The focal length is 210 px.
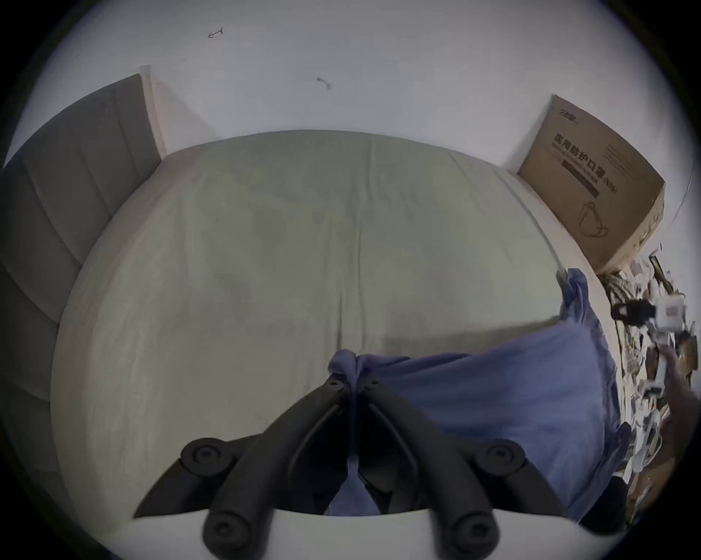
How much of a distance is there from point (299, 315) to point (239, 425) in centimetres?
12.4

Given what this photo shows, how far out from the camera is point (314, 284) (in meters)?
0.229

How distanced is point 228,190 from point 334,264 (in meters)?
0.265

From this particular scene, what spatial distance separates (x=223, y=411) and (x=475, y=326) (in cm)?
28.9

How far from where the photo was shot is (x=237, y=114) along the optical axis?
456mm

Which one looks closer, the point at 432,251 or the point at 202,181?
the point at 432,251

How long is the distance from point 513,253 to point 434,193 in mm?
201

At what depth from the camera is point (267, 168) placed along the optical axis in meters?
0.371

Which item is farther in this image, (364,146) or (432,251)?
(364,146)

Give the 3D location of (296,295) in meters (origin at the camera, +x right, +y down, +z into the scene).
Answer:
(-0.059, 0.015, 0.218)

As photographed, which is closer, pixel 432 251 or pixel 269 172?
pixel 432 251

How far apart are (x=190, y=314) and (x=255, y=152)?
0.438 m

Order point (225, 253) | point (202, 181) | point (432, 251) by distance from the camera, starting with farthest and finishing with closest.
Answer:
point (202, 181)
point (432, 251)
point (225, 253)

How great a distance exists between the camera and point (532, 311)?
0.817ft

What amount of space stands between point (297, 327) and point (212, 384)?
0.340 ft

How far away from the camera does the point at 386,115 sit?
533 millimetres

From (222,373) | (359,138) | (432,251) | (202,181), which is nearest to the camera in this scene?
(222,373)

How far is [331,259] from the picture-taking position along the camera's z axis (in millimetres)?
252

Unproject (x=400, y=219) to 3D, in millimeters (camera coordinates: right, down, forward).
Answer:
(78, -97, 313)

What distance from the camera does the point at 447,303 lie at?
237 millimetres

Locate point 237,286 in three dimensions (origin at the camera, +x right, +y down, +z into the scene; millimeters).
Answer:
(-129, 6, 215)

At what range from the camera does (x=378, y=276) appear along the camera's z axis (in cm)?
24.6

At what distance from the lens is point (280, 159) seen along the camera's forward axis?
1.307 feet
